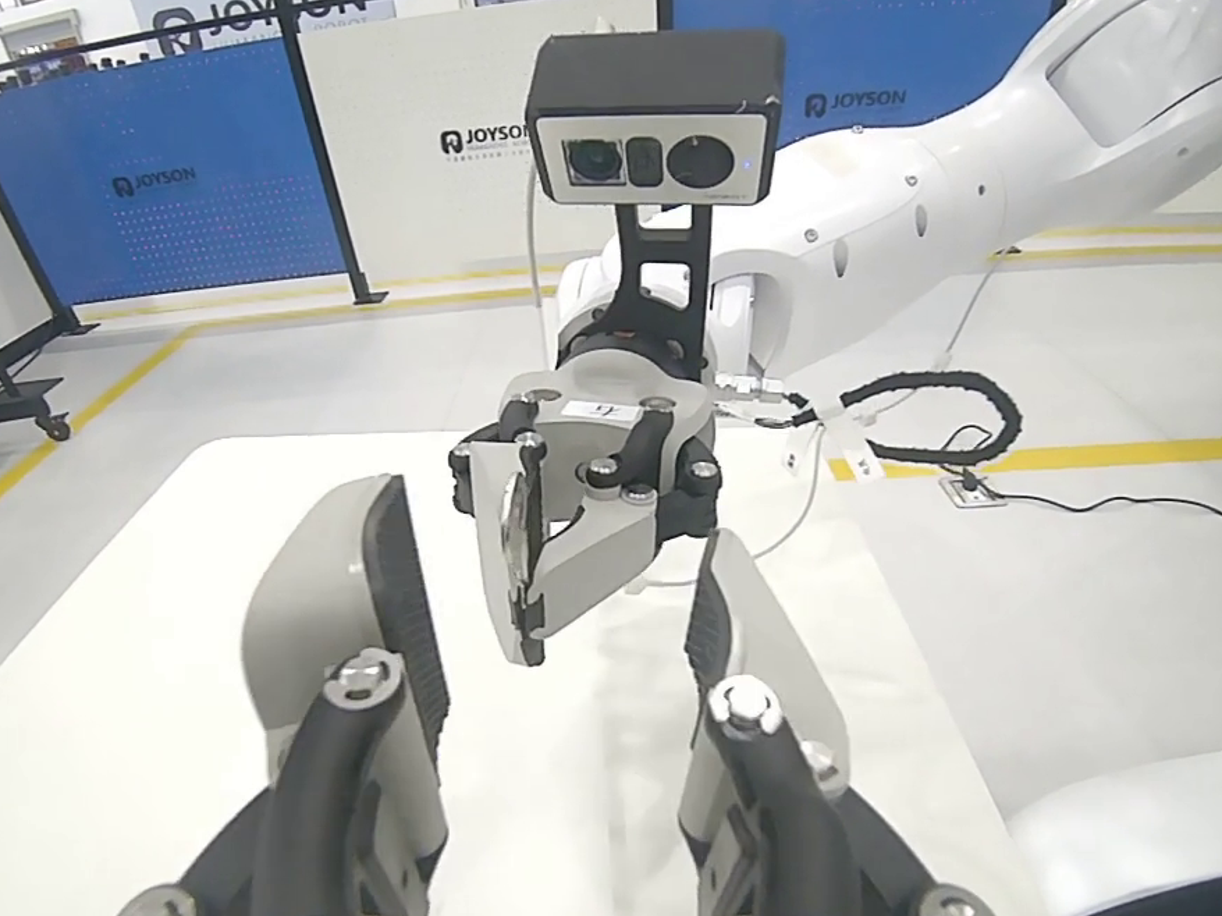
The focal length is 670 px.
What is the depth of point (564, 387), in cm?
23.6
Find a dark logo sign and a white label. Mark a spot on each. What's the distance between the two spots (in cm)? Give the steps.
Dark logo sign: pixel (823, 103), depth ≈ 267.2 cm
White label: pixel (575, 409), depth ≈ 22.2 cm
Difference in the image plane ≈ 207.6 cm
Depth difference = 267.2 - 22.2 = 245.0 cm
Distance = √(difference in the image plane² + depth difference²) = √(207.6² + 245.0²) = 321.1 cm
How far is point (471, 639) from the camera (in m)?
0.43
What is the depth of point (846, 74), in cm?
259.3
